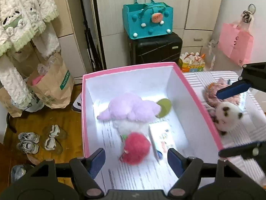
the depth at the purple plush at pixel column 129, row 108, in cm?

25.6 cm.

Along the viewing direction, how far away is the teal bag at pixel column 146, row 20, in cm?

67.0 cm.

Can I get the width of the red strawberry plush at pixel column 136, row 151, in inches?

2.0 in.

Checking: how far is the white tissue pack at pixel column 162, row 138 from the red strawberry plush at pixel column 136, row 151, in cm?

6.4 cm.

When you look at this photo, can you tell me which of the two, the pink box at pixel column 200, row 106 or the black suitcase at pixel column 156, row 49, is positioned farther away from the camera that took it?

The black suitcase.

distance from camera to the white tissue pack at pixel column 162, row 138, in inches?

11.1 in.

